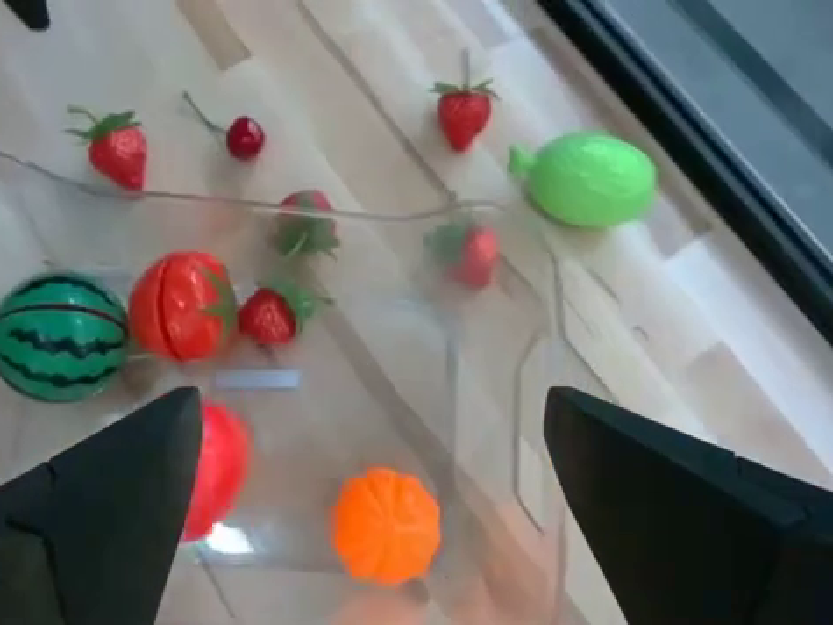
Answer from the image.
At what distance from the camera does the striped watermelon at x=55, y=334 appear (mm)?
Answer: 248
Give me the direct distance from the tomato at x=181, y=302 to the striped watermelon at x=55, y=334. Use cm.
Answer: 6
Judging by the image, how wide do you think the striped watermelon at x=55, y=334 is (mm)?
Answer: 58
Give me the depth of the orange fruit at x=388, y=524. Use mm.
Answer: 256
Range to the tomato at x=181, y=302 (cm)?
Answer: 26
